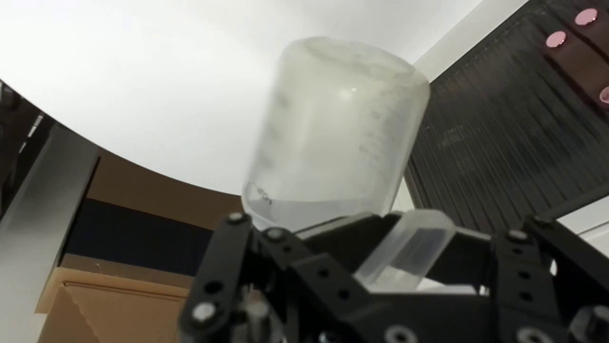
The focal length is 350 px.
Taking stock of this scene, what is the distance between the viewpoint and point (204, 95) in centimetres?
44.8

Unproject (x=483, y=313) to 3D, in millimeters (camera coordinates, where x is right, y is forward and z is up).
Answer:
(43, 84, -34)

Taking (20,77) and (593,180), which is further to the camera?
(20,77)

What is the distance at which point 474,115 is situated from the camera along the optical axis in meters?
0.338

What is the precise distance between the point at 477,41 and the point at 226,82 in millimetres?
288

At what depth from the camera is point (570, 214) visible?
250 mm

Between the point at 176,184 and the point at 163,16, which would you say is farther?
the point at 176,184

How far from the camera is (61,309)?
82.2cm

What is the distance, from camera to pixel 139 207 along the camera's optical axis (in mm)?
953

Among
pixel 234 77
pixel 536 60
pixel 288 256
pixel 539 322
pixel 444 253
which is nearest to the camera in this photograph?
pixel 539 322

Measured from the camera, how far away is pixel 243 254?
0.108 metres

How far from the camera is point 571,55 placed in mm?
283

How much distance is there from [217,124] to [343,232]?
39.1cm

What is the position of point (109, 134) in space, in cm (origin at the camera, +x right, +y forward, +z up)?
(-27.5, 48.9, 5.4)

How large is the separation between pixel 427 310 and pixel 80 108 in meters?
0.500

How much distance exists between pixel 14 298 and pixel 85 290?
0.314m

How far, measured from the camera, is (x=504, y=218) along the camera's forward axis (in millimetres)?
285
